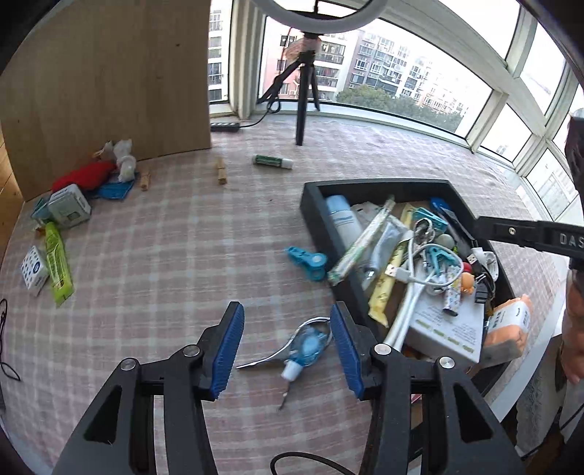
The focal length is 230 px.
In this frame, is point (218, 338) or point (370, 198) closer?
point (218, 338)

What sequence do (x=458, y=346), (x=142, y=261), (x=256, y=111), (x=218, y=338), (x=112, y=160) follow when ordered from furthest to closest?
1. (x=256, y=111)
2. (x=112, y=160)
3. (x=142, y=261)
4. (x=458, y=346)
5. (x=218, y=338)

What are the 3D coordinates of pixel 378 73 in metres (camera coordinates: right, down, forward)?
(0.237, -0.459, 0.424)

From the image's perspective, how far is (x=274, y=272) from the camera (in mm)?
259

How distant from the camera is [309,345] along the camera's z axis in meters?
0.192

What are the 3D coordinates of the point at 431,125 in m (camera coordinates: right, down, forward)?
(0.500, -0.428, 0.584)

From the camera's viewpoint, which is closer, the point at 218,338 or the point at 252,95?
the point at 218,338

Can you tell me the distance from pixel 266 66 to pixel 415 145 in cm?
43.5

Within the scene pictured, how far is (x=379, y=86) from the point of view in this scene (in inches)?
18.03

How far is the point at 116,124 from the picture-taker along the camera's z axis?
0.857 ft

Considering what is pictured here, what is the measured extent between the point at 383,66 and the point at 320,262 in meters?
0.560

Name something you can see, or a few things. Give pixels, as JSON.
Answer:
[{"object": "ring-light tripod", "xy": [302, 106]}, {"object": "wooden board", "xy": [109, 73]}, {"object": "tin box", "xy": [69, 206]}, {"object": "red cloth", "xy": [84, 175]}, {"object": "orange pack", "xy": [509, 325]}, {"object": "green box", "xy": [58, 263]}]

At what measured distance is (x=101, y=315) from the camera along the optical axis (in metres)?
0.194

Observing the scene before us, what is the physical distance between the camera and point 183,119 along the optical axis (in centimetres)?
30.8

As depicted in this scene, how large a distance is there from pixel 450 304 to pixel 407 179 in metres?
0.220

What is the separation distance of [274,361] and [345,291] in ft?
0.336

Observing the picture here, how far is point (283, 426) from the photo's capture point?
0.561ft

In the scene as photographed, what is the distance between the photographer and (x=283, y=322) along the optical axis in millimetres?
230
